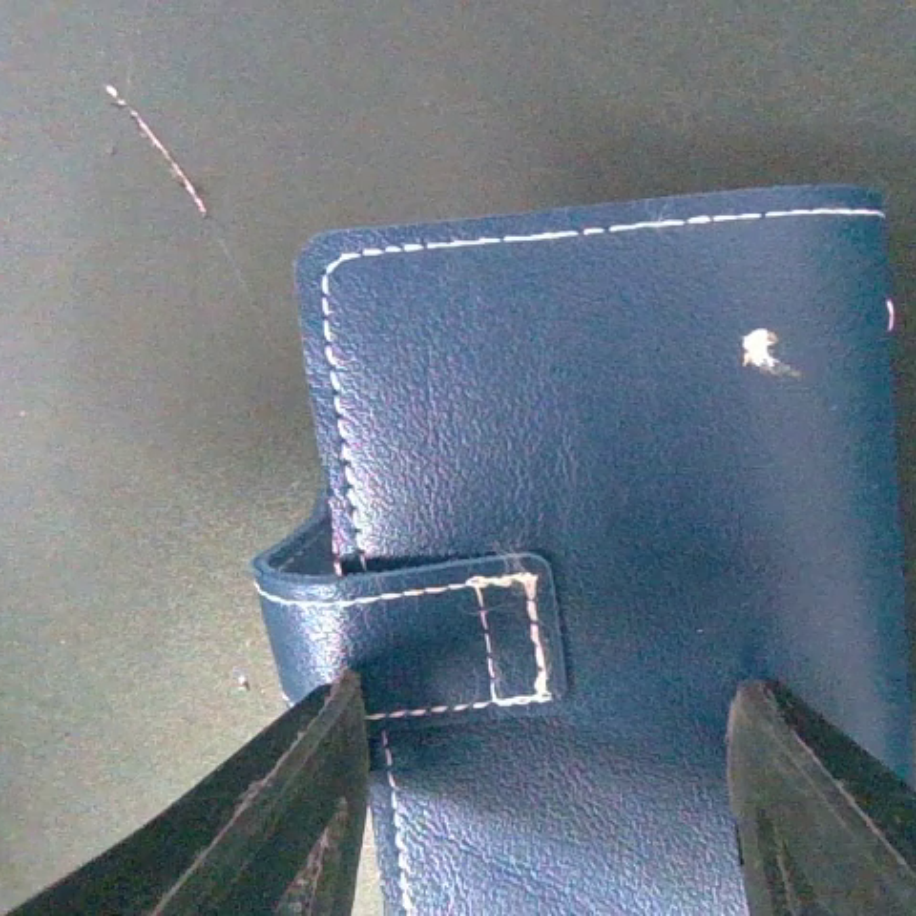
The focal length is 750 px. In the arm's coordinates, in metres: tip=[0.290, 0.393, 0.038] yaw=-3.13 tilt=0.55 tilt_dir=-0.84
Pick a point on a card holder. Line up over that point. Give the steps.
Card holder: pixel (615, 420)
Spot straight below the gripper: (553, 719)
Error right in the image: about 0.008 m
Error up in the image: about 0.039 m
Image right, in the arm's axes = (cos(yaw), sin(yaw)) = (cos(-3.13), sin(-3.13)) = (-1.000, -0.012)
Image up, in the arm's axes = (-sin(yaw), cos(yaw)) = (0.012, -1.000)
Move = error right * image right + error up * image up = 0.008 * (-1.000, -0.012) + 0.039 * (0.012, -1.000) = (-0.008, -0.039) m
New position = tip + move = (0.290, 0.393) + (-0.008, -0.039) = (0.282, 0.354) m
Distance to move = sqrt((-0.008)^2 + (-0.039)^2) = 0.040 m
Lined up before moving (within 0.02 m)? 0.040 >= 0.02, so no
